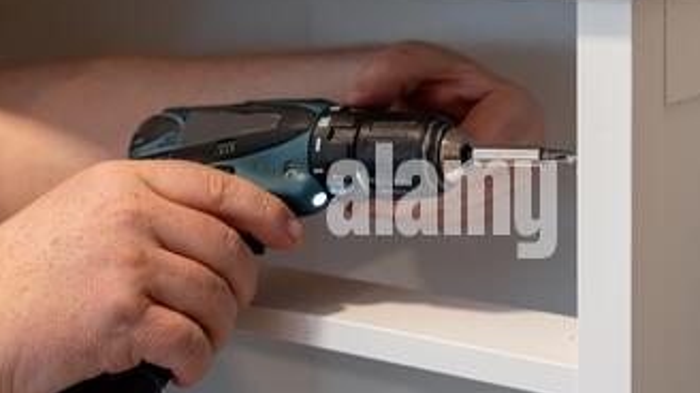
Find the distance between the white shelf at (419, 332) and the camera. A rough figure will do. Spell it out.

one thousand seventy-nine millimetres

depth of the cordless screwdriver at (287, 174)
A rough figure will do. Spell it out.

one thousand one hundred eighteen millimetres

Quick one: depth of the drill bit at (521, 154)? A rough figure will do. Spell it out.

one thousand seventy-seven millimetres

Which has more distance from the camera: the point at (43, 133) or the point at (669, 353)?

the point at (43, 133)

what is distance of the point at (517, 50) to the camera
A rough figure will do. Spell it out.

one thousand two hundred ninety-six millimetres

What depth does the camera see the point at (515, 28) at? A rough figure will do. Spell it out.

one thousand two hundred ninety-five millimetres

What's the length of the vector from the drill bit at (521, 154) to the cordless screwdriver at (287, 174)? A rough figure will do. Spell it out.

one hundred twenty-seven millimetres

